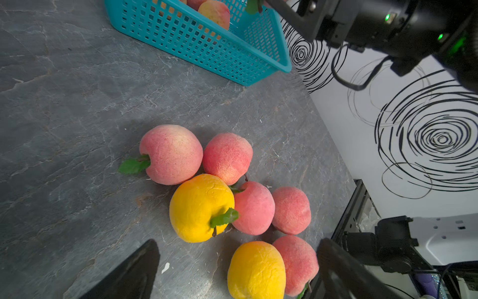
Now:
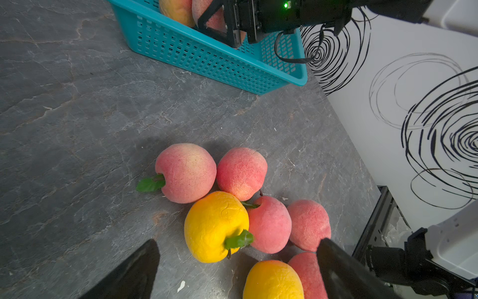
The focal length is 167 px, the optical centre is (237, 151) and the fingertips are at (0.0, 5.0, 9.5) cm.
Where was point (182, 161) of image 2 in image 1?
[168, 140]
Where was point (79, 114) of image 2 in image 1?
[55, 90]
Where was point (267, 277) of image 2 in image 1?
[251, 255]
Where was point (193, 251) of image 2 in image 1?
[178, 230]
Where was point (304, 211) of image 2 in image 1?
[287, 196]
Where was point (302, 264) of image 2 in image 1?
[284, 244]
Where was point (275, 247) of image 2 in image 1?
[259, 228]
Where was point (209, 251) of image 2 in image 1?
[195, 229]
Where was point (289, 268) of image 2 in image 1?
[272, 247]
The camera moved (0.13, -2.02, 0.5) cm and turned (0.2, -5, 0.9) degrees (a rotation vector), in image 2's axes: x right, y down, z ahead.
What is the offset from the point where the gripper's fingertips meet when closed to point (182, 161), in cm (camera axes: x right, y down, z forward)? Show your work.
Match in image 1: (168, 140)
Lens distortion: small, but non-square pixels can throw off triangulation
Estimated depth ≈ 19.1 cm
Right of the camera = (x − centre x) × depth ÷ focal length = (182 − 237) × 19.1 ÷ 167 = -6.3 cm
Down from the camera = (y − centre y) × depth ÷ focal length = (161 − 151) × 19.1 ÷ 167 = 1.1 cm
From the fingertips = (right, down, depth) − fingertips = (-6.3, 1.1, 19.1) − (0.0, 5.0, 9.5) = (-6.3, -3.9, 9.6) cm
Between the fingers? no
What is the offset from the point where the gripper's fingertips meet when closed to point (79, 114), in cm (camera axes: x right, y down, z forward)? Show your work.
Match in image 1: (55, 90)
Lens distortion: small, but non-square pixels can throw off triangulation
Estimated depth ≈ 21.3 cm
Right of the camera ≈ -20.2 cm
Down from the camera ≈ -4.4 cm
From the fingertips = (right, down, depth) − fingertips = (-20.2, -4.4, 21.3) − (0.0, 5.0, 9.5) = (-20.2, -9.4, 11.8) cm
Between the fingers? no
